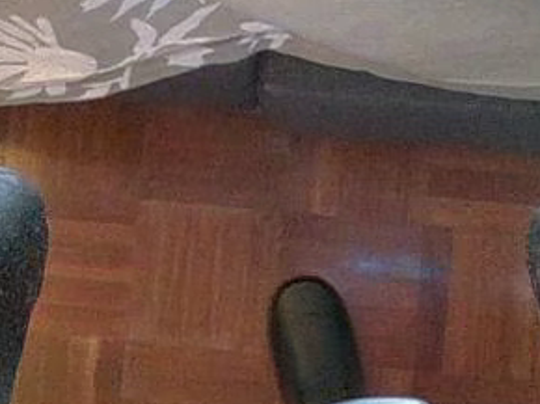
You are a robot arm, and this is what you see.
Q: Camera-to-point (274, 222) range? Use cm. Number only.
A: 70.7
Q: the parquet floor at (177, 293) further than 200 centimetres from cam
Write 1 for yes and 0 for no.
A: 0
Q: Depth of point (30, 146) from the viewer? Use cm. Number only.
A: 71.0
Q: Quick check: how far is the parquet floor at (177, 293) from point (354, 369)? Use cm. Number only.
A: 17.6
Q: what is distance between point (205, 317) and point (274, 222)
Use cm. Number only.
A: 11.0
